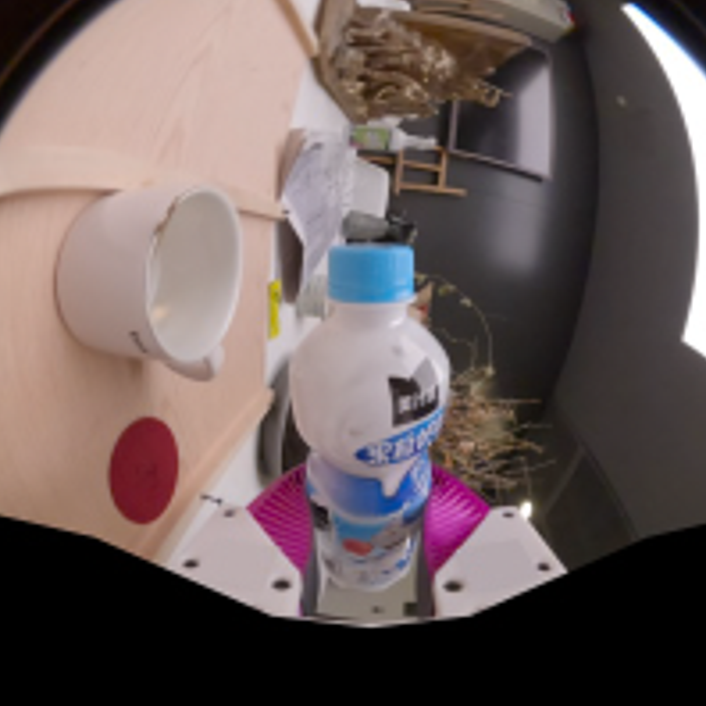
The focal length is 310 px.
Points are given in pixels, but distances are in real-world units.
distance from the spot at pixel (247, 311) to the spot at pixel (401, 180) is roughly 224 cm
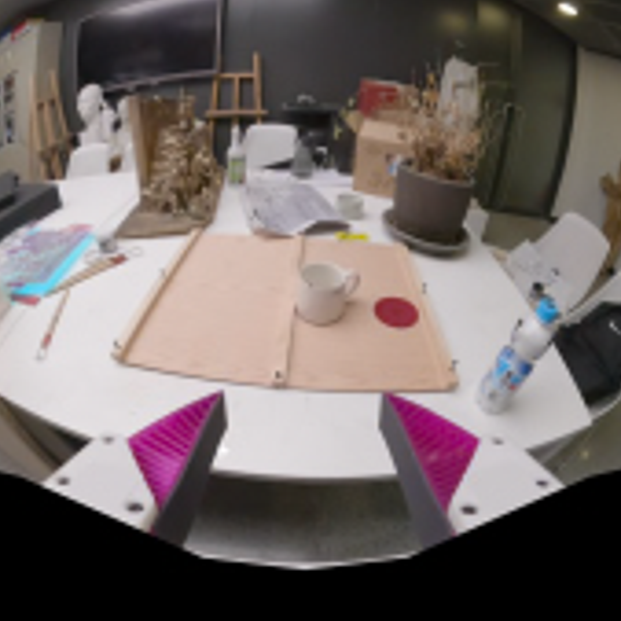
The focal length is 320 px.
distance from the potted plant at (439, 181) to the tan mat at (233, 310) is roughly 57 cm
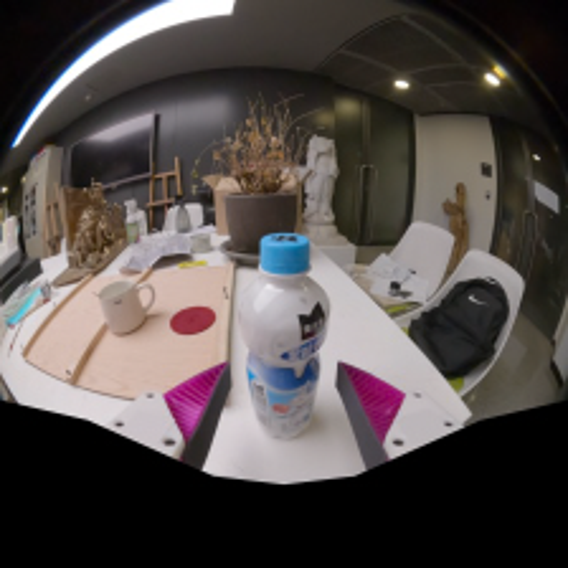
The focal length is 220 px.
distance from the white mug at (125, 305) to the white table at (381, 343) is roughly 45 cm
